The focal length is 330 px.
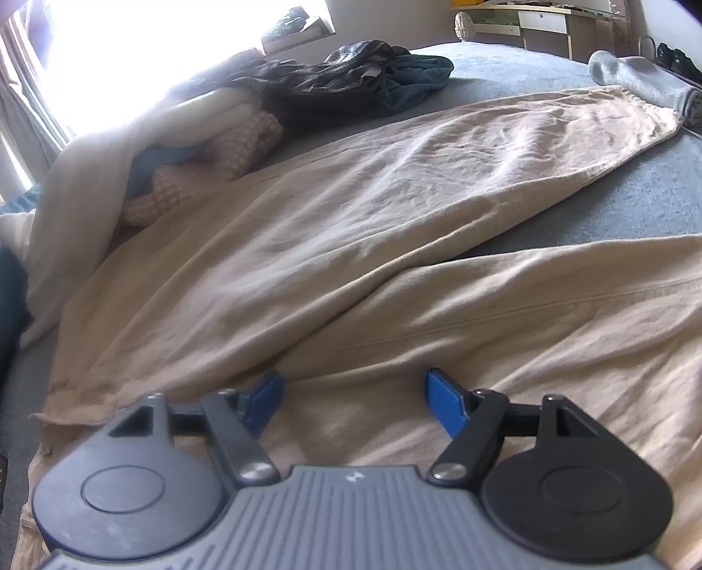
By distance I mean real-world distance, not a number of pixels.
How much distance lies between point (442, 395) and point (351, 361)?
0.06 m

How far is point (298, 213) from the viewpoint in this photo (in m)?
0.25

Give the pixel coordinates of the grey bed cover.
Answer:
(622,193)

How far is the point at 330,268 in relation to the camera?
7.73 inches

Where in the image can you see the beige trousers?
(306, 245)

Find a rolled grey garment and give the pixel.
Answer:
[635,81]

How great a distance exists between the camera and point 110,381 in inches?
7.67

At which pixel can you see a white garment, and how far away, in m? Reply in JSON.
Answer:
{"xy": [88, 175], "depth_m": 0.270}

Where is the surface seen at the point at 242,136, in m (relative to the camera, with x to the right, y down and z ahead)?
(-0.134, -0.205, 0.352)

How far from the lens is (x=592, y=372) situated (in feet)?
0.41

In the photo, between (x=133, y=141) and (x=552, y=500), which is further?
(x=133, y=141)

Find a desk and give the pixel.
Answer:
(544, 22)

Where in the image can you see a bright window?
(153, 44)

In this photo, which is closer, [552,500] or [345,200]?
[552,500]

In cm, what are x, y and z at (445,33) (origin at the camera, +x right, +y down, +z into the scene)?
(50.3, -144.8, 127.1)

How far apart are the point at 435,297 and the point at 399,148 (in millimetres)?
187

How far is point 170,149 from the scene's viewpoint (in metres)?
0.32

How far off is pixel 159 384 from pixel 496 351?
0.19 m

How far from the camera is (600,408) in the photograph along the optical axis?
4.43 inches

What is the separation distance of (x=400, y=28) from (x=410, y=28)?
0.164 ft

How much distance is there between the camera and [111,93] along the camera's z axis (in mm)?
1242

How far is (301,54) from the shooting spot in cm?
128.6

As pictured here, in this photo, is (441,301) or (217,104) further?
(217,104)
